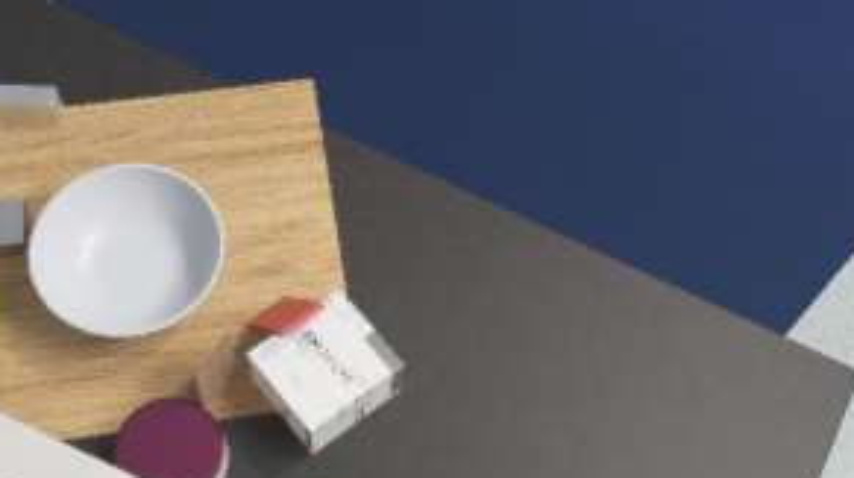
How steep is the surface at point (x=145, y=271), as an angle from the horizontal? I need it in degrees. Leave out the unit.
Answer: 0
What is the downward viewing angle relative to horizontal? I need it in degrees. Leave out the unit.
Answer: 61
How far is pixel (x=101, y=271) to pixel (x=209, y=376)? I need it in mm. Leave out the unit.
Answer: 156
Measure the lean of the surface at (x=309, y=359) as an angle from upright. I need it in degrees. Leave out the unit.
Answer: 90
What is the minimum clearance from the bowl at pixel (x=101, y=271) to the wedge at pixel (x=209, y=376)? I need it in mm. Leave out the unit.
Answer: 34
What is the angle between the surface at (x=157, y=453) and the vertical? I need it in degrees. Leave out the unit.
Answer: 90
